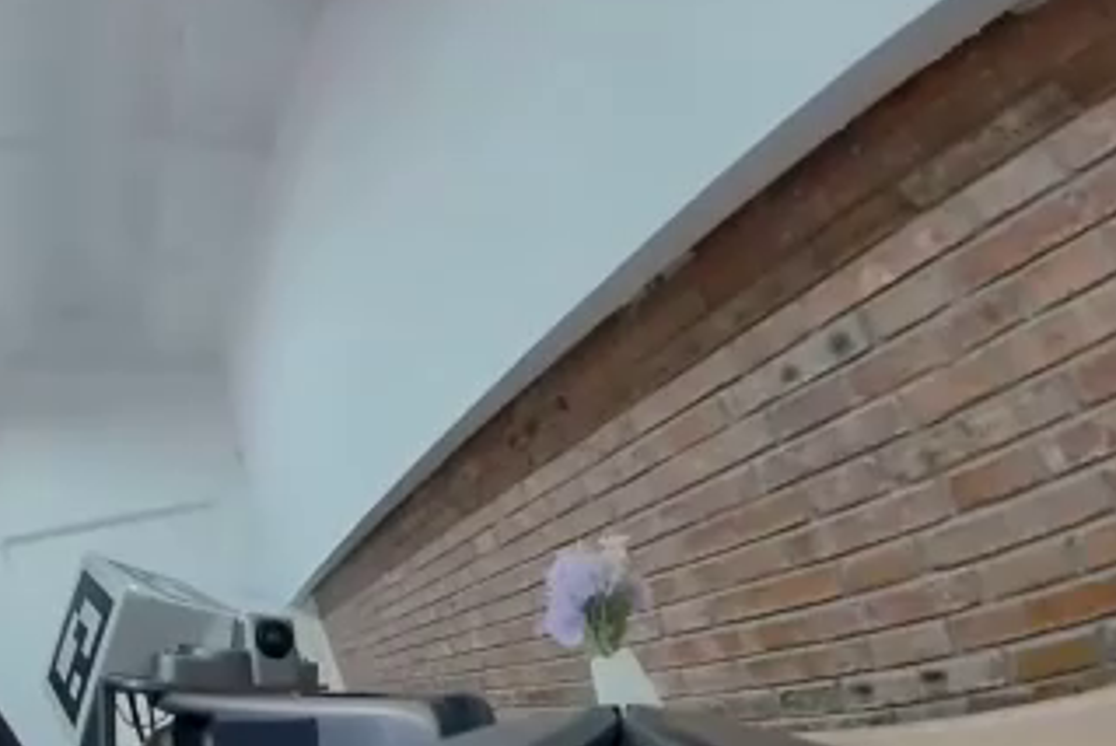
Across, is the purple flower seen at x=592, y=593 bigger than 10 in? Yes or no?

no

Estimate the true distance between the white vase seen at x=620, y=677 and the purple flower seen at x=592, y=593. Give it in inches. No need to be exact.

4 in

